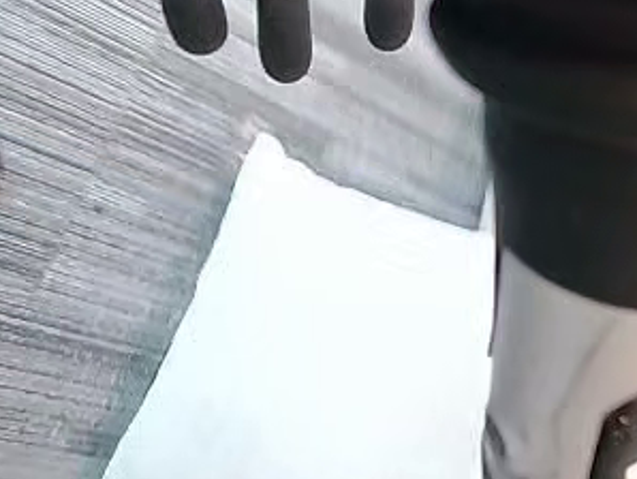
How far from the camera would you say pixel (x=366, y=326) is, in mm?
about 487mm
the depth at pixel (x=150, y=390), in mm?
about 576mm
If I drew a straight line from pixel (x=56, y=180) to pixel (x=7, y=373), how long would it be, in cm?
about 16.5cm
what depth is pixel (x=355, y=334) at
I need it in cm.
about 48.8cm
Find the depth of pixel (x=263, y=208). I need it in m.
about 0.610m
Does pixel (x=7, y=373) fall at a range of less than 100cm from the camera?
yes
